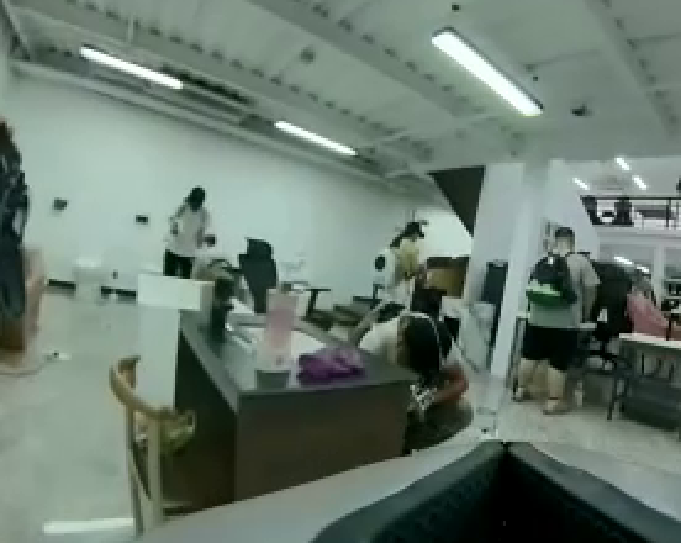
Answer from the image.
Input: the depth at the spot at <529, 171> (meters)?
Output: 3.69
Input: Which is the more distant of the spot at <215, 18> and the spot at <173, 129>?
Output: spot at <173, 129>
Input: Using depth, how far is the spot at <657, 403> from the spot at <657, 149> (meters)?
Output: 2.50
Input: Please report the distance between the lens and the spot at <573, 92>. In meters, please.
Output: 2.55
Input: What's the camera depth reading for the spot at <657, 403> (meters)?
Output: 2.26
